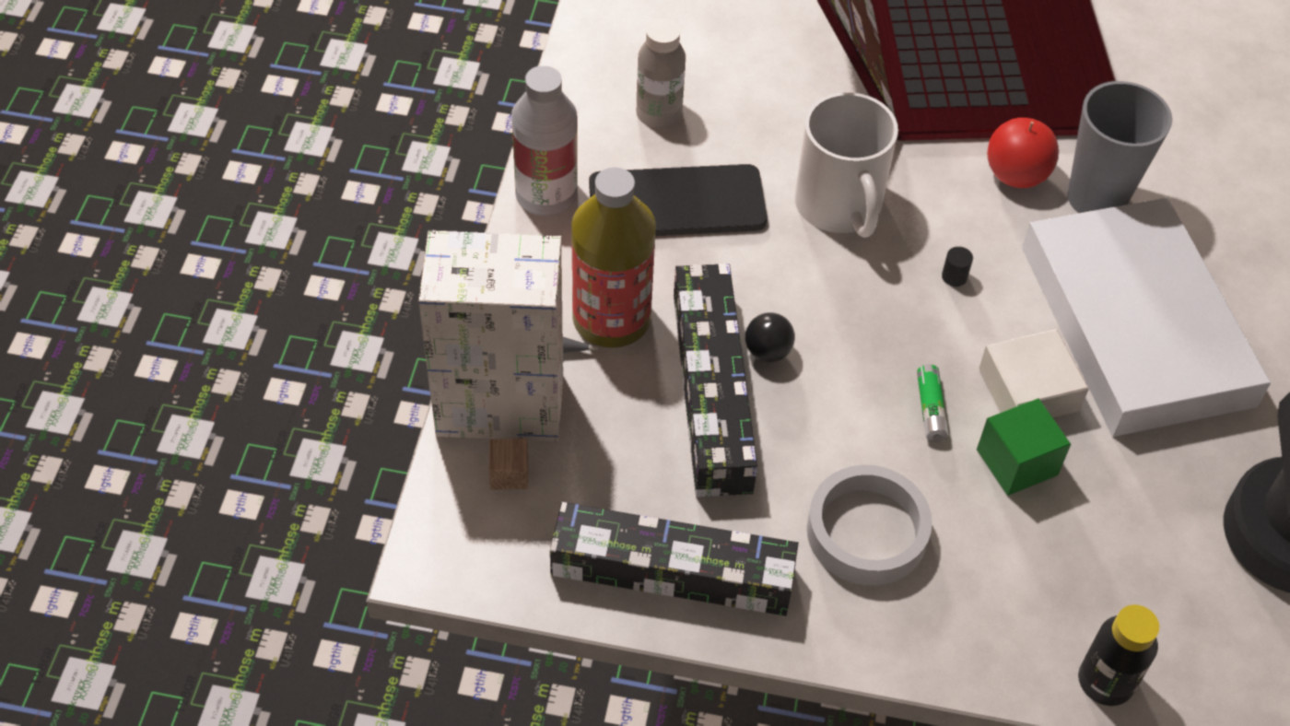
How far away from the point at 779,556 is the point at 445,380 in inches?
11.30

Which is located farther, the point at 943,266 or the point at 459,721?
the point at 459,721

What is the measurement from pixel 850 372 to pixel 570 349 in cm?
23.4

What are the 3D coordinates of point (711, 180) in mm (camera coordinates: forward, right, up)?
(1576, 60, 163)

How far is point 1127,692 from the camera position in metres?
1.283

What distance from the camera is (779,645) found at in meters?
1.321

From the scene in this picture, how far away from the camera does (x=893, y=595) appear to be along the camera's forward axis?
1348mm

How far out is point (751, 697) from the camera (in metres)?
2.242

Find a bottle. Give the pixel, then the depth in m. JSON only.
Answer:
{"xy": [1119, 656], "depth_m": 1.247}

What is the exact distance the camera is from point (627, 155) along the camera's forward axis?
1601 mm

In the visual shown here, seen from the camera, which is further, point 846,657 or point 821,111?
point 821,111

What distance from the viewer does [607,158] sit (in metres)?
1.598

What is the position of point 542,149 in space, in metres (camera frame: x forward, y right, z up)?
(1.486, -0.086, 0.180)

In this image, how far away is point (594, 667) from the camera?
2.260 metres

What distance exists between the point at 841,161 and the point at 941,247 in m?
0.135

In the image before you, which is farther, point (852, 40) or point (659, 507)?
point (852, 40)

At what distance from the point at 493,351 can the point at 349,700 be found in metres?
1.035

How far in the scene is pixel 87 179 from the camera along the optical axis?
270.9 centimetres
